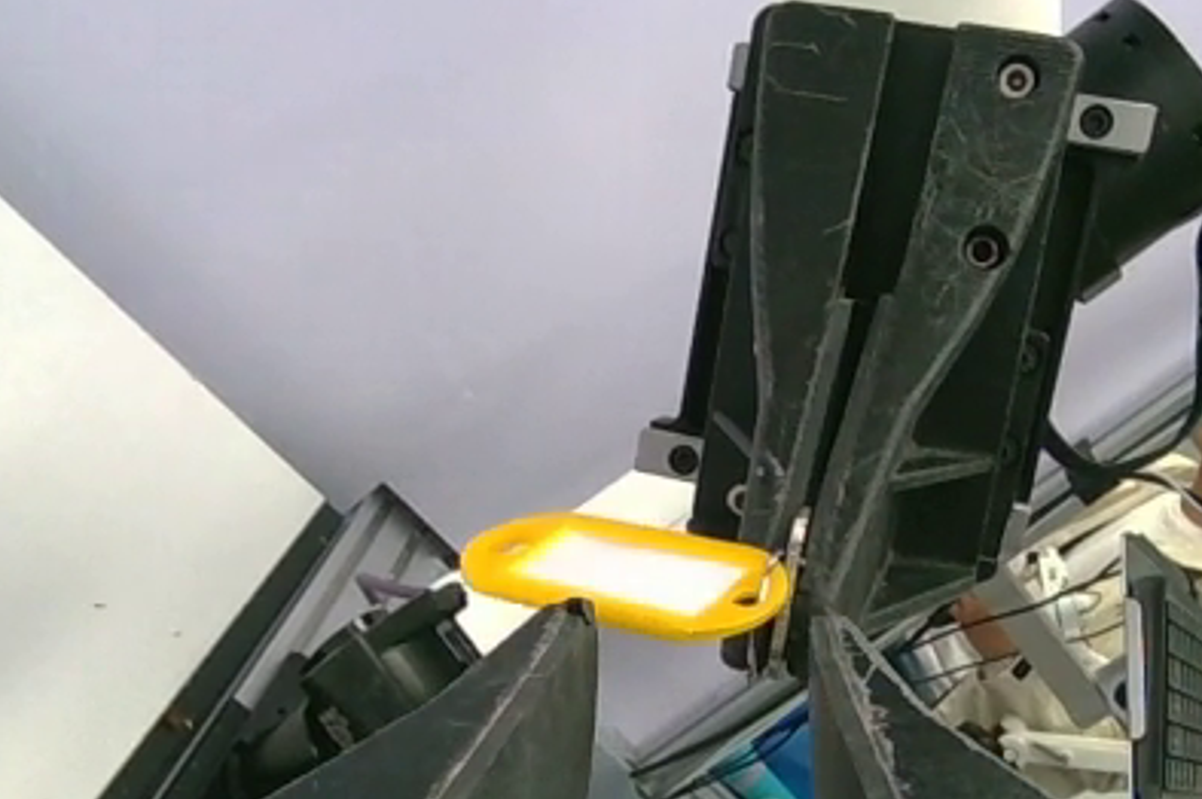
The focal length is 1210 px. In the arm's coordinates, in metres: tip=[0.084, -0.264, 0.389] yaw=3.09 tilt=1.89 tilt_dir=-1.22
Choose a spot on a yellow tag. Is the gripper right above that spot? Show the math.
Yellow tag: at (669, 587)
Spot straight below the gripper: (694, 633)
Offset right in the image ≈ -0.005 m
Offset up in the image ≈ 0.006 m
Image right, in the arm's axes = (cos(yaw), sin(yaw)) = (cos(3.09), sin(3.09)) = (-0.999, 0.052)
Image up, in the arm's axes = (-sin(yaw), cos(yaw)) = (-0.052, -0.999)
Move = offset right · image right + offset up · image up = -0.005 · (-0.999, 0.052) + 0.006 · (-0.052, -0.999) = (0.005, -0.006) m
Target = tip + move = (0.084, -0.264) + (0.005, -0.006) = (0.089, -0.270) m
Length of the move = √(0.005² + (-0.006)²) = 0.008 m
Lined up (within 0.02 m)? 0.008 < 0.02, so yes
